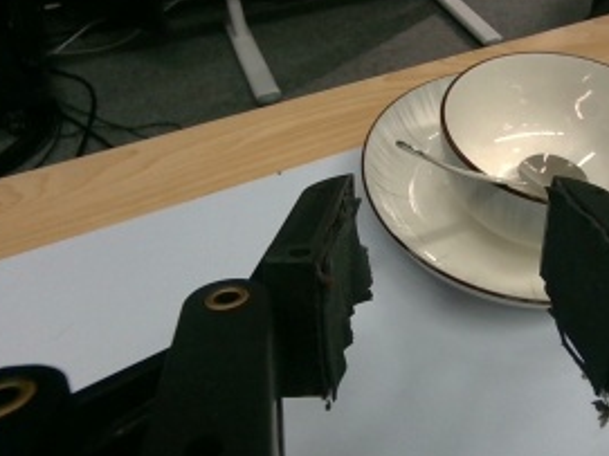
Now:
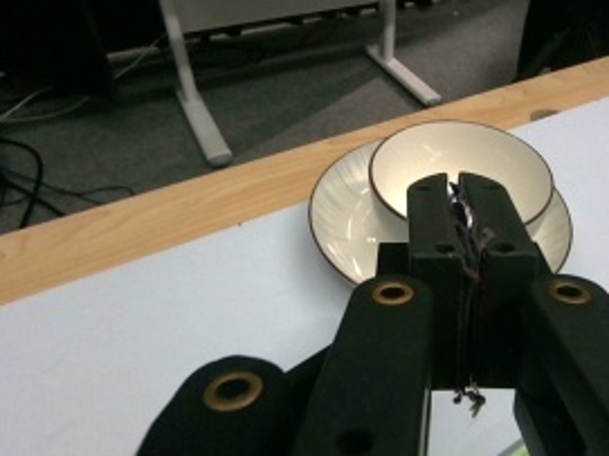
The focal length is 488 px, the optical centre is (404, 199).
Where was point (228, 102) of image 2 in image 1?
[278, 37]
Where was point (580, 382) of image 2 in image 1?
on the gripper
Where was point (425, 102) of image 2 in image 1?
[485, 41]
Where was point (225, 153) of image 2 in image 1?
[274, 91]
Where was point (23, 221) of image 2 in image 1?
[78, 154]
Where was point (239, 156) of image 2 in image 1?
[287, 94]
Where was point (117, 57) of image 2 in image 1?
out of view
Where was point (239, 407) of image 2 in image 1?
on the gripper
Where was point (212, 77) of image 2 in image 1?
[262, 11]
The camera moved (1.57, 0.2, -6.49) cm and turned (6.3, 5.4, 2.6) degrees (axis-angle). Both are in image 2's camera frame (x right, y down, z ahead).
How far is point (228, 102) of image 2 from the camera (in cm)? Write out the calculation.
Same point in image 1: (278, 37)
Lens distortion: small
Corrected for the turn = (278, 37) rotated by (-6.3, -5.4, -2.6) degrees = (226, 98)
Disparity in y = 98 - 102 = -4 px, too small to triangulate
Depth by eye ~ 167.8 cm
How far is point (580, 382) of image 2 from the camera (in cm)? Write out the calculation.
Same point in image 1: it moves with the camera, so can't triangulate
Depth by eye ~ 5.8 cm
